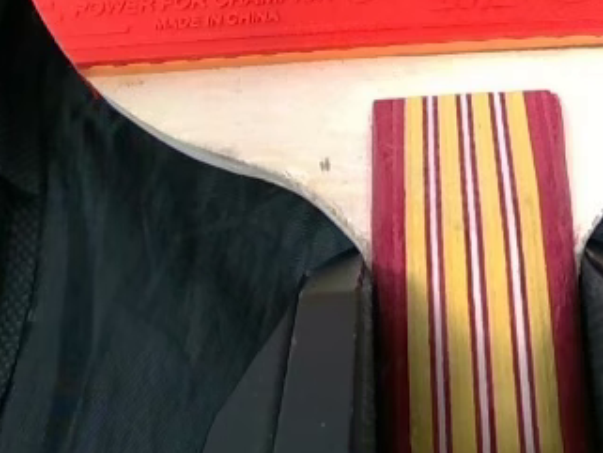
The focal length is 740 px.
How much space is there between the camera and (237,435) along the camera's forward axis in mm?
65

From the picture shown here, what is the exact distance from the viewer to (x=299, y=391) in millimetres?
67

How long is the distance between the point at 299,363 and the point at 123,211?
6.9cm

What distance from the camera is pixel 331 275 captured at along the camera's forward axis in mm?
85

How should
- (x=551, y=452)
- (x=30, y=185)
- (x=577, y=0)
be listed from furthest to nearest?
(x=30, y=185) > (x=577, y=0) > (x=551, y=452)

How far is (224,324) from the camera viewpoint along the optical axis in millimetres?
119

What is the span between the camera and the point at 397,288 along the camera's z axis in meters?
0.085

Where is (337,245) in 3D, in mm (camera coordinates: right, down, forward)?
(6, 3, 116)

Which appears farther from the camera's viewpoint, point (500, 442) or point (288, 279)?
point (288, 279)

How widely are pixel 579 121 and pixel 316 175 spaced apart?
36 mm

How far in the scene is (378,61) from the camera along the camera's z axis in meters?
0.102

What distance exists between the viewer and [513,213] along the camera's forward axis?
8.6 cm

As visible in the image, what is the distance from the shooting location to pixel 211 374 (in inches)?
4.57

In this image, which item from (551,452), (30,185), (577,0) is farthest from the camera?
(30,185)

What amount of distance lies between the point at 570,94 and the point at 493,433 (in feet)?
0.155

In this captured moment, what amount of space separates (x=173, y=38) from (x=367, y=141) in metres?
0.034

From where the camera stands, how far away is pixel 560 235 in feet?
0.279

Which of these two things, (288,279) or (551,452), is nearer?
(551,452)

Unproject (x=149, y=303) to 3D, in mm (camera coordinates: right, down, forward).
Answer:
(-24, 12, 123)

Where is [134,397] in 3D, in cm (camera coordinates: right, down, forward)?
(-2.5, 2.6, 11.8)

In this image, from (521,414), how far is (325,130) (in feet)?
0.148

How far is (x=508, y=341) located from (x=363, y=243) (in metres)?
0.021

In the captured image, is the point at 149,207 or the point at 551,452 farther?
the point at 149,207
